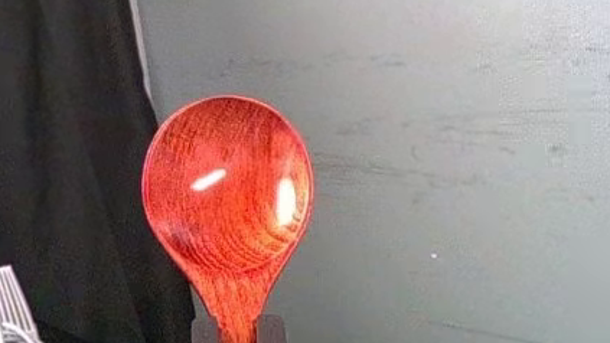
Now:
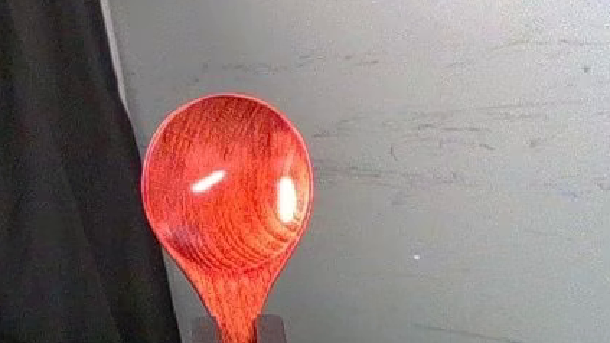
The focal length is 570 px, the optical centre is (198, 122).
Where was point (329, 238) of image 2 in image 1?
[348, 234]
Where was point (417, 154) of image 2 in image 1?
[439, 155]
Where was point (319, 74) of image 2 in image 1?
[344, 73]
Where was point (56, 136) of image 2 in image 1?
[83, 126]
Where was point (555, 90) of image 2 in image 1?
[580, 96]
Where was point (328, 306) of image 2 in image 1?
[344, 300]
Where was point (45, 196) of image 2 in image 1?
[70, 185]
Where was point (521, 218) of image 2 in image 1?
[540, 221]
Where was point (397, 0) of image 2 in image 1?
[424, 3]
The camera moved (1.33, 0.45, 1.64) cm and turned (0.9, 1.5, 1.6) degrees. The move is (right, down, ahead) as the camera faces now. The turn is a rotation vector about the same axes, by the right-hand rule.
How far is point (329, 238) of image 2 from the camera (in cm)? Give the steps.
In image 1: (348, 234)
Lens distortion: small
With the camera's turn undone = (348, 234) rotated by (-0.9, -1.5, -1.6) degrees = (336, 239)
Parallax in x = 336 - 329 = 7 px, too small to triangulate
Depth ~ 73.5 cm
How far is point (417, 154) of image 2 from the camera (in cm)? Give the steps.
In image 1: (439, 155)
Lens distortion: small
With the camera's turn undone = (439, 155) rotated by (-0.9, -1.5, -1.6) degrees = (423, 157)
Parallax in x = 423 - 417 = 6 px, too small to triangulate
Depth ~ 64.0 cm
